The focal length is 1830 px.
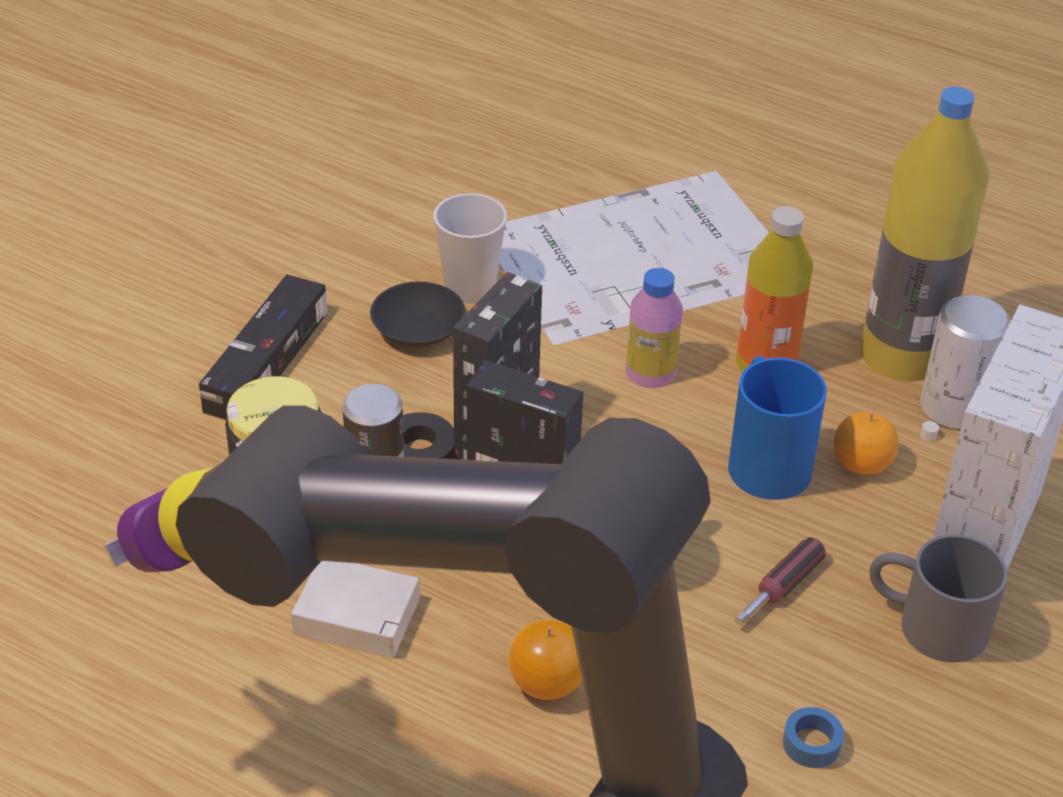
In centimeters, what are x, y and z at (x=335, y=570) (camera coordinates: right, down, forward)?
(-17.2, 15.1, 159.8)

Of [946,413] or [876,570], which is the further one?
[946,413]

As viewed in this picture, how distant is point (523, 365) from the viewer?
1.707 m

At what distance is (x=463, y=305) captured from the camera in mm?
1873

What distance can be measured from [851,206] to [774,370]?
41.9 cm

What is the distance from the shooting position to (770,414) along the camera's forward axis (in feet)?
5.390

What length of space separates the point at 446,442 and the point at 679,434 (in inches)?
9.04

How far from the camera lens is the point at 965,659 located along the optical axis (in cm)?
157.2

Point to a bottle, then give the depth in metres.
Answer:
(925, 238), 1.720 metres

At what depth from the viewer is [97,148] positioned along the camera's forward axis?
210.5 cm

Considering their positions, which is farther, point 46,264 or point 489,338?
point 46,264

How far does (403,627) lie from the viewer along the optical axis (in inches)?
61.97

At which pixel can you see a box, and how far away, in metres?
(265, 342), 1.801 metres

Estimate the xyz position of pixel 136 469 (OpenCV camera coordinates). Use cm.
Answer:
(-37.2, 6.7, 172.3)

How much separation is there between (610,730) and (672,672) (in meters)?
0.061

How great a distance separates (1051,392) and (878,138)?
702 millimetres

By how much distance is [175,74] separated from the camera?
2.222m

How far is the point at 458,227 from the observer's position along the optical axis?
1.913 m

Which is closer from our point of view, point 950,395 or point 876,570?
point 876,570
